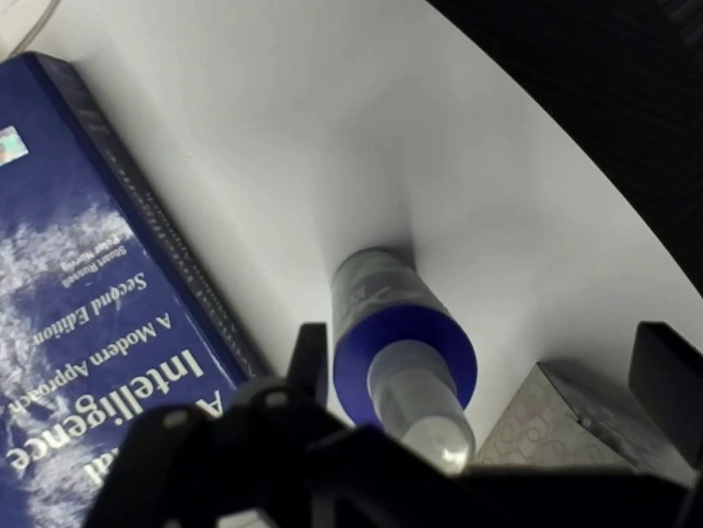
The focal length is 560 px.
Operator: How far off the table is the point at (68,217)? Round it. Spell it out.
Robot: Four centimetres
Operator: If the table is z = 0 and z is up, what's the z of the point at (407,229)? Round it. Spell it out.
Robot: Zero centimetres
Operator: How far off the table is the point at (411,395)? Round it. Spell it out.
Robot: Eighteen centimetres
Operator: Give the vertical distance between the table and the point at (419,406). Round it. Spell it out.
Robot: Eighteen centimetres
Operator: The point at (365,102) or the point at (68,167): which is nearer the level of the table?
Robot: The point at (365,102)
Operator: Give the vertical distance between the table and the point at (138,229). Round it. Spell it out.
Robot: Four centimetres
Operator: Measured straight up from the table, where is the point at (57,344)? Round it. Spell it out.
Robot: Four centimetres
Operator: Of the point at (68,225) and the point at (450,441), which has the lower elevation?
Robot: The point at (68,225)
